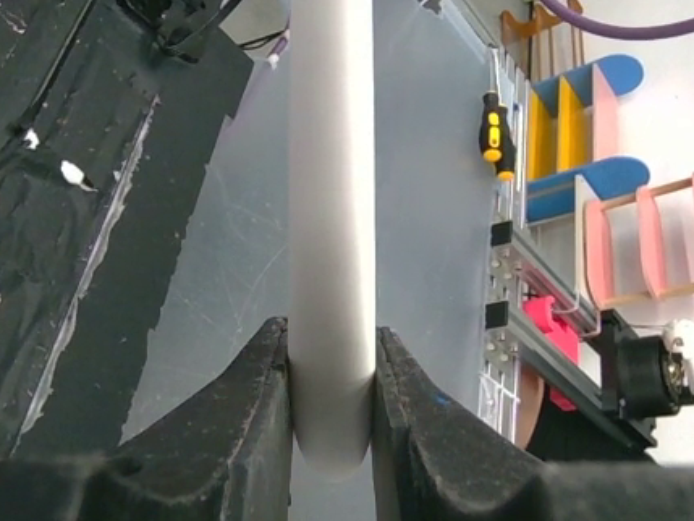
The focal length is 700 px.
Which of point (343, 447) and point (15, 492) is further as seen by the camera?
point (343, 447)

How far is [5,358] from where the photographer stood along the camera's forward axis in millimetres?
359

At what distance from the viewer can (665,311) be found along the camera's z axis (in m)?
2.280

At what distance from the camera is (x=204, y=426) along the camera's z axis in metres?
0.087

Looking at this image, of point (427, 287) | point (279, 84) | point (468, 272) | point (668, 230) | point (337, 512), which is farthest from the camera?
point (668, 230)

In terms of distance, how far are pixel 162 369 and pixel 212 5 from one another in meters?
0.273

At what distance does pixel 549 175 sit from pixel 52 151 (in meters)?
2.434

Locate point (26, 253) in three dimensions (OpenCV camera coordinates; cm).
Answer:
(-17.5, -0.4, 38.0)

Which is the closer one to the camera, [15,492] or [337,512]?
[15,492]

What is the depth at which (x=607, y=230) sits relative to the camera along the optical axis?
2.465 metres

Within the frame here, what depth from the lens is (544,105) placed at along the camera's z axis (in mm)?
2839

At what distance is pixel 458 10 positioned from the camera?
894 mm

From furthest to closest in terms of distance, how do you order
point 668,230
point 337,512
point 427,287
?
point 668,230 → point 427,287 → point 337,512

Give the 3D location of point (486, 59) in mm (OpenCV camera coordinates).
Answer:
(185, -268, 926)

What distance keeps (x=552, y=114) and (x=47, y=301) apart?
2.692 m

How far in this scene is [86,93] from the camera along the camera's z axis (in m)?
0.433

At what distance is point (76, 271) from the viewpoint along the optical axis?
400 mm

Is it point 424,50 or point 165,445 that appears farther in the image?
point 424,50

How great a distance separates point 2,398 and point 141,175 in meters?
0.163

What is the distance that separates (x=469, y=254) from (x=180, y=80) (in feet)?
1.296

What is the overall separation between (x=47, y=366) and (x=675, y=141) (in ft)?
8.605

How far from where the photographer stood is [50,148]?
1.332 feet

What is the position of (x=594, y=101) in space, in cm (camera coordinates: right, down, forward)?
(94.1, -60.6, 265.0)
